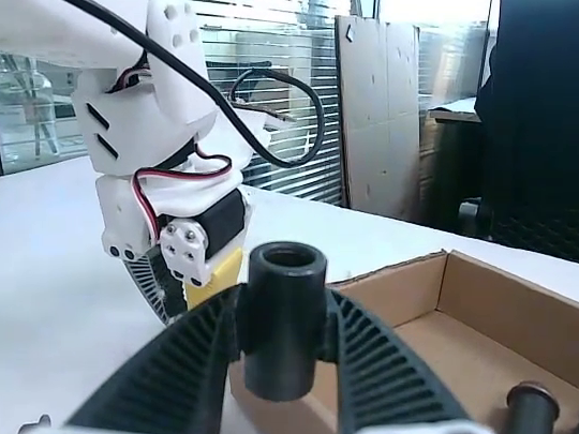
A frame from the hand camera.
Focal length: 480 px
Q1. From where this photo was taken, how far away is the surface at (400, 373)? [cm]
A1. Approximately 9.5 centimetres

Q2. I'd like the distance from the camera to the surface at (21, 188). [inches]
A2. Approximately 20.9 inches

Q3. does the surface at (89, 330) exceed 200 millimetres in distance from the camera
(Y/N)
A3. Y

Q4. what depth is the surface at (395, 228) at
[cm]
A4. Approximately 45.3 centimetres

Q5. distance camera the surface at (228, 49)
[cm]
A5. Approximately 102.0 centimetres

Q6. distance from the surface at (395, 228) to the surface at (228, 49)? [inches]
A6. Approximately 27.9 inches

